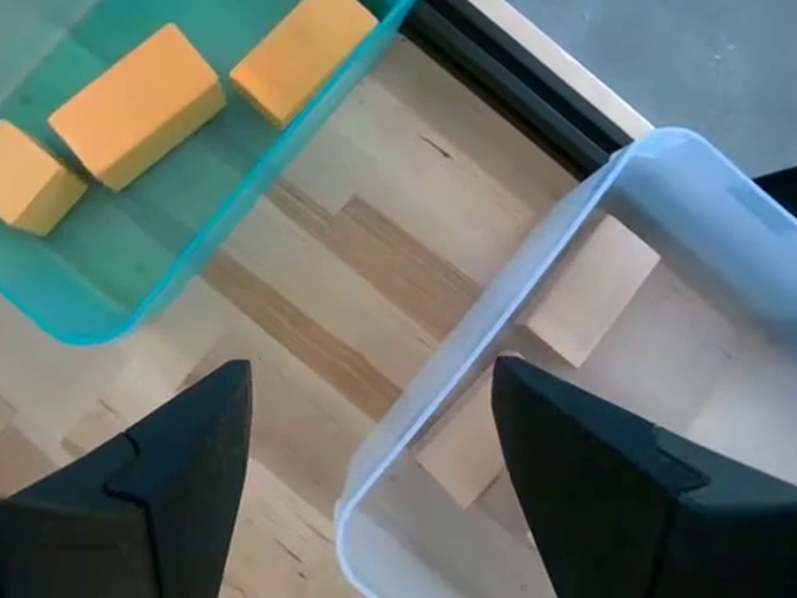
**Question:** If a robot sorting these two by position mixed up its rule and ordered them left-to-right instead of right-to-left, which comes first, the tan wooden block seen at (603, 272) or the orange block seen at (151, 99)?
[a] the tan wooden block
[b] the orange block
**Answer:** [b] the orange block

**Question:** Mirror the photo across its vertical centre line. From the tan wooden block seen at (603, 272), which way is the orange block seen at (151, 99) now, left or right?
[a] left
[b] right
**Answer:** [b] right

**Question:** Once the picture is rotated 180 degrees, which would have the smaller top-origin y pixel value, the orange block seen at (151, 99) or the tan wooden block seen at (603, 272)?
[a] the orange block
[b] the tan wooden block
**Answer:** [b] the tan wooden block

